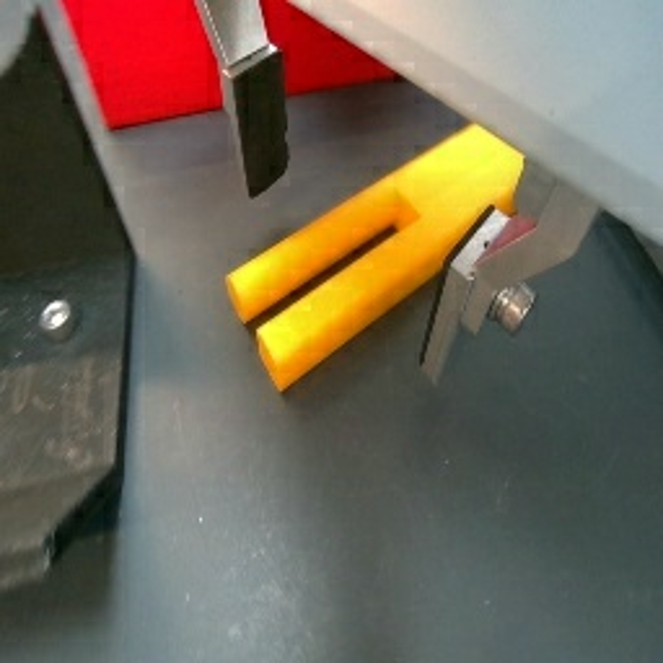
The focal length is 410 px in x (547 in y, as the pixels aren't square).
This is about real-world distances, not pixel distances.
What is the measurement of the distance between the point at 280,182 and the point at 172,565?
0.433 feet

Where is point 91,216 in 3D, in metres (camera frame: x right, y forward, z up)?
(-0.087, 0.151, 0.032)

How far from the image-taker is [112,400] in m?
0.135

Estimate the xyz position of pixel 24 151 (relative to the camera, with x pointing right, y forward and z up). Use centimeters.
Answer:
(-9.8, 13.1, 4.4)

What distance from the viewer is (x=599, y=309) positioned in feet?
0.525

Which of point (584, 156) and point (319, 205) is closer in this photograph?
point (584, 156)

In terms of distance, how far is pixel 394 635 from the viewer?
110mm

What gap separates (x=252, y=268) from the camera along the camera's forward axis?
0.150m

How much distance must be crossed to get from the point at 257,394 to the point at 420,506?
0.061 meters

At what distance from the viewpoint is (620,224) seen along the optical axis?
0.176 metres

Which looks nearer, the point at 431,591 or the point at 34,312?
the point at 431,591

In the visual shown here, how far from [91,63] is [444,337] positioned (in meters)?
0.190

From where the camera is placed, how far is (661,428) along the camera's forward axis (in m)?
0.137

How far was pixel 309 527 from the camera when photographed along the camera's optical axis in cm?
12.3

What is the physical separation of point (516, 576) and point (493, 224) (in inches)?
3.03

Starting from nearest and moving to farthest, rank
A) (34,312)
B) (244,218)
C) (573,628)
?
(573,628) < (34,312) < (244,218)

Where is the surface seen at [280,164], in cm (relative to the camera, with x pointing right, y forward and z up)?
(-1.9, 17.8, 5.5)

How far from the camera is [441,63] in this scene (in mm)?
70

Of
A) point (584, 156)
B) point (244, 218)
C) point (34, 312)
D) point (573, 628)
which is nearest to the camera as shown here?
point (584, 156)

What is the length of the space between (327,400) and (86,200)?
0.103 m

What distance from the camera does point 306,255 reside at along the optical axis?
15.6 centimetres

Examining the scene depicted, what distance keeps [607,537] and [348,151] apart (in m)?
0.160
